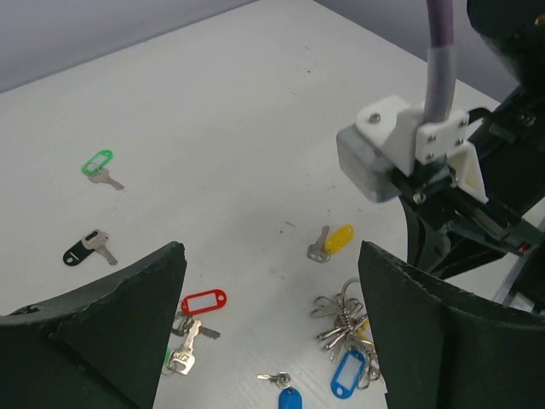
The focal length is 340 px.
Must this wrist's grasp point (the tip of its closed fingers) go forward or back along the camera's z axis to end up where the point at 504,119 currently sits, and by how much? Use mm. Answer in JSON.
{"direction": "forward", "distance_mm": 44}

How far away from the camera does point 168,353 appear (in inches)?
12.97

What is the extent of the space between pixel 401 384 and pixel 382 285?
31mm

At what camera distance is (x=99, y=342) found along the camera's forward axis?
0.248 feet

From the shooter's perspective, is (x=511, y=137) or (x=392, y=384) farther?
(x=511, y=137)

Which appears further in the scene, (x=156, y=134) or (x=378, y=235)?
(x=156, y=134)

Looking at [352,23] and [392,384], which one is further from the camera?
[352,23]

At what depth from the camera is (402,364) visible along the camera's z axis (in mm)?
99

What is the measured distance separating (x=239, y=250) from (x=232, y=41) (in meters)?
0.460

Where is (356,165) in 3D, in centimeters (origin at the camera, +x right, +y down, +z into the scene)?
(4.3, -2.2, 17.2)

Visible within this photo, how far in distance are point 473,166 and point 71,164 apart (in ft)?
1.554

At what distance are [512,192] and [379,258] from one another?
0.128m

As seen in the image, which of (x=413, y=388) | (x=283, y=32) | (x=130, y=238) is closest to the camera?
(x=413, y=388)

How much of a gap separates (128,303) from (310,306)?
0.301m

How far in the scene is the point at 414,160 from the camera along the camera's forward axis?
14.6 centimetres

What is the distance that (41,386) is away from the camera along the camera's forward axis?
6.0cm

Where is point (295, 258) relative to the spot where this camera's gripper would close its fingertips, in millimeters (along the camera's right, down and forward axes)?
(27, 43, 251)

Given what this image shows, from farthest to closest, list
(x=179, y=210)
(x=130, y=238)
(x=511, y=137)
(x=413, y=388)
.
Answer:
(x=179, y=210), (x=130, y=238), (x=511, y=137), (x=413, y=388)

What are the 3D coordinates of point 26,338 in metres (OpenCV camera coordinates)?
(-0.040, 0.021, 0.054)

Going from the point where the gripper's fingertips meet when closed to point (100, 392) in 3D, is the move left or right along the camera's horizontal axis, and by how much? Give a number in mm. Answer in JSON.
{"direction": "left", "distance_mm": 41}

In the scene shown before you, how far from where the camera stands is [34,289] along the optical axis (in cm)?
35.3

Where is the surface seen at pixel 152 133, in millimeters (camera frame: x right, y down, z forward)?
(-179, -111, 496)

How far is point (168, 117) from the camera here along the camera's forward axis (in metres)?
0.519

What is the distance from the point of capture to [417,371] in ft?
0.292

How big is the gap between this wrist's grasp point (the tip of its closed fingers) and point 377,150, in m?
0.069

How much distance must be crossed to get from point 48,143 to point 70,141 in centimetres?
2.8

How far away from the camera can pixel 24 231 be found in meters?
0.390
